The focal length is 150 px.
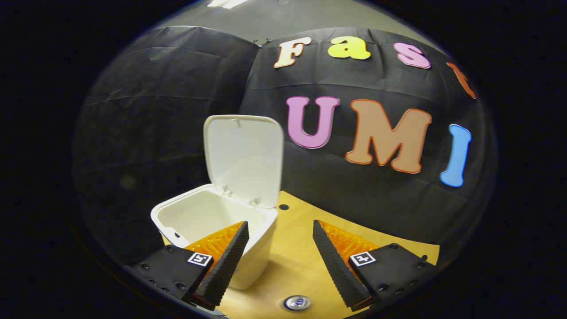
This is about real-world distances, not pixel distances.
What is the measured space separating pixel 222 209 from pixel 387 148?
2.205 feet

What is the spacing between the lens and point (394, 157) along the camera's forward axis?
18.86 inches

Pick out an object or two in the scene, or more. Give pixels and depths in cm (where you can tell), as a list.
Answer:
- bin (212,222): 33.6 cm
- tabletop (301,247): 47.0 cm
- pop can (297,302)

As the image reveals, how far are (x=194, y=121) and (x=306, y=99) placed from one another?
718 millimetres

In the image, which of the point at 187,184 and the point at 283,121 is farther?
the point at 187,184

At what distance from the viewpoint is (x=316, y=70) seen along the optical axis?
627 millimetres

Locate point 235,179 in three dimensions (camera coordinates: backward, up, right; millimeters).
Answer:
(-304, -14, -90)

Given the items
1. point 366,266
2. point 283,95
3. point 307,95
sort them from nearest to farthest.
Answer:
1. point 366,266
2. point 307,95
3. point 283,95

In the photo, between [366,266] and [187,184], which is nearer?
[366,266]

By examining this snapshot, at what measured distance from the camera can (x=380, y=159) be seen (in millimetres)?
527

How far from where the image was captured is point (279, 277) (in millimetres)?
331

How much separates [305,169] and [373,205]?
437mm

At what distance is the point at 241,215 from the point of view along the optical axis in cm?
31.5

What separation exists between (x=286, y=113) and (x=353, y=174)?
558 millimetres

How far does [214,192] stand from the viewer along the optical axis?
330mm

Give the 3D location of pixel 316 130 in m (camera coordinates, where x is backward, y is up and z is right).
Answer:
(-0.720, 0.256, 0.205)

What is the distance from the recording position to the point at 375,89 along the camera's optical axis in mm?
459

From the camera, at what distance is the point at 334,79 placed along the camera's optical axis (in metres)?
0.575
